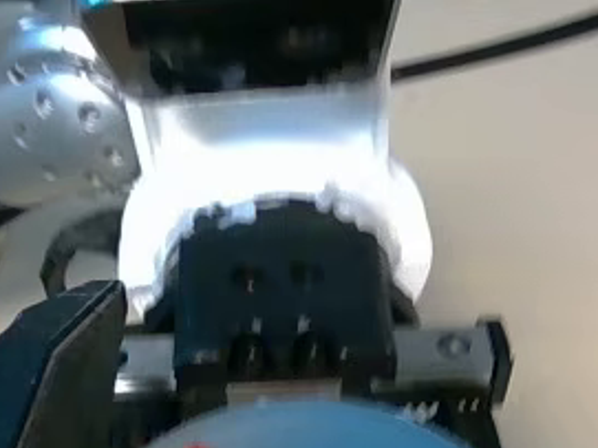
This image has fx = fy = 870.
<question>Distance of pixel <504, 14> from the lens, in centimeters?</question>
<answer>62.4 cm</answer>
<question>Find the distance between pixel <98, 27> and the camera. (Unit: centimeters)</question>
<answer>12.9 cm</answer>
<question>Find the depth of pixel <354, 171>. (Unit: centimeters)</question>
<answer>17.8 cm</answer>
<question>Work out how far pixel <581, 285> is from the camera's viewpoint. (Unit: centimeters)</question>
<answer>41.4 cm</answer>
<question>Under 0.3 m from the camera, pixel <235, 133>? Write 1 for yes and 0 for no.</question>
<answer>1</answer>
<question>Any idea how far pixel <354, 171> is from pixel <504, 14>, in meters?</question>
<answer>0.486 m</answer>
